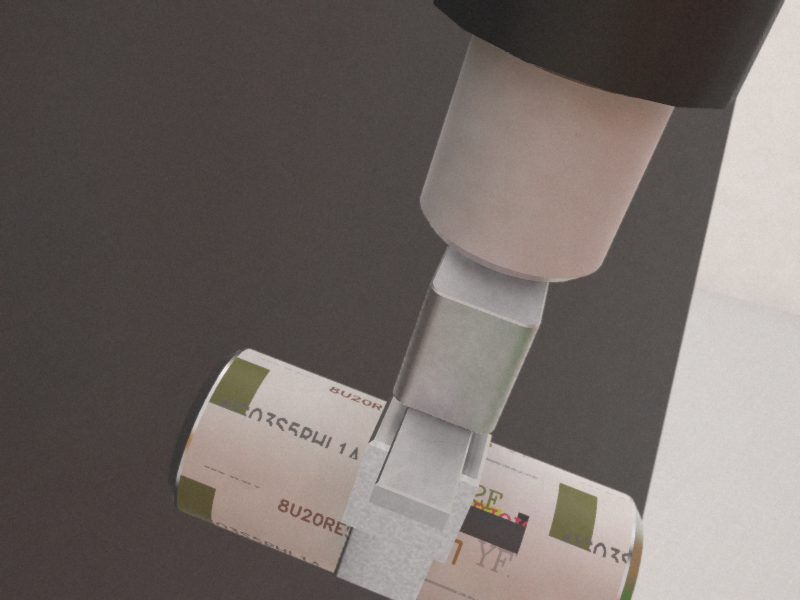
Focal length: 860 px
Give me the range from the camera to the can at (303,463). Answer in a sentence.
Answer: The distance between the lens and the can at (303,463) is 238 mm.
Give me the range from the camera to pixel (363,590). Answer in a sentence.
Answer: The distance between the lens and pixel (363,590) is 530 mm.
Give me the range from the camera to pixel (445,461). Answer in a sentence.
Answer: The distance between the lens and pixel (445,461) is 184 mm.
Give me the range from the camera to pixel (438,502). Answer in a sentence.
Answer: The distance between the lens and pixel (438,502) is 173 mm.
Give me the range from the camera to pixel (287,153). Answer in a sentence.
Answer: The distance between the lens and pixel (287,153) is 361 mm.
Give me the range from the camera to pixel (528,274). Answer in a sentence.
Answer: The distance between the lens and pixel (528,274) is 192 mm.
